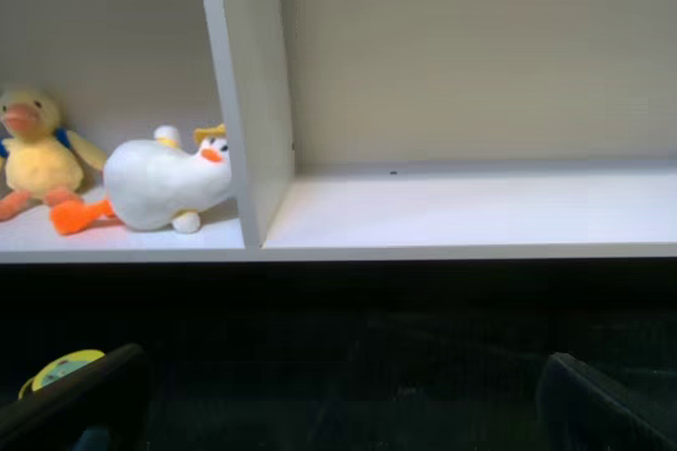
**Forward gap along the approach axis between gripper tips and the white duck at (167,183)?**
22.4cm

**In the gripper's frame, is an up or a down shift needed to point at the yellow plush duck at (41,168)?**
Down

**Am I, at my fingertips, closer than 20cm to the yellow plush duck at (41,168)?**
No

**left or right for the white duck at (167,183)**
Left

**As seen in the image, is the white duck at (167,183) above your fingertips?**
Yes

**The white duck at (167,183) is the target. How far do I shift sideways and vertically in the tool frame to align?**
14.4cm left; 4.7cm down

